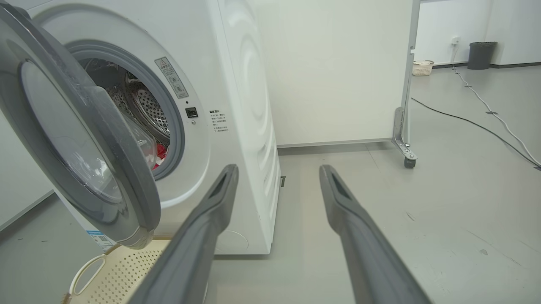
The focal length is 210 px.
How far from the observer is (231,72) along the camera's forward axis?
0.387m

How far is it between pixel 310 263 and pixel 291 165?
580 millimetres

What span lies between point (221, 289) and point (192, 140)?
0.416 metres

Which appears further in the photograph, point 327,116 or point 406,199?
point 327,116

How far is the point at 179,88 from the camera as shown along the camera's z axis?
1.314 feet

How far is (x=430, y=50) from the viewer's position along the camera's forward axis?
2.539 metres

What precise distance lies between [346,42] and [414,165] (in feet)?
2.044

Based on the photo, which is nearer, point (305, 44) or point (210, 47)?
point (210, 47)

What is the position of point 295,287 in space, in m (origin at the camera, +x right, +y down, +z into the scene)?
(0.065, 0.317, 0.550)

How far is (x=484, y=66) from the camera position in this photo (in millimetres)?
2282

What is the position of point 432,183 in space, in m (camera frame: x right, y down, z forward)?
(0.653, 0.062, 0.831)

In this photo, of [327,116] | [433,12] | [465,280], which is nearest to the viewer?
[465,280]

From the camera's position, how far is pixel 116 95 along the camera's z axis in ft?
2.161

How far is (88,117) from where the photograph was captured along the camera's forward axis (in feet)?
0.738

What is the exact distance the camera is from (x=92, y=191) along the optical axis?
47.8cm

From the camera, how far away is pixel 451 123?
1.273 m

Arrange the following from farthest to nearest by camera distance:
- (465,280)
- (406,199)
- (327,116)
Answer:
1. (327,116)
2. (406,199)
3. (465,280)

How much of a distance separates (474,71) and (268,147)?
303.2 cm

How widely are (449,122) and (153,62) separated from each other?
1622 mm

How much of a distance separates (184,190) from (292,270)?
1.218 ft

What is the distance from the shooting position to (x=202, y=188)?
0.495 meters

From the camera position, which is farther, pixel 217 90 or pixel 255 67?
pixel 255 67

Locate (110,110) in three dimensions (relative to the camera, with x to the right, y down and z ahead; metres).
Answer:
(-0.190, -0.069, 0.244)
